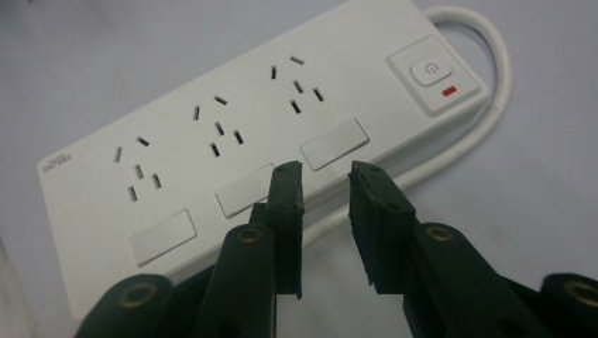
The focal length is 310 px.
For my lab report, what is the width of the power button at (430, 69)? 1.8 centimetres
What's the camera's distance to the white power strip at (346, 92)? 14.9 centimetres
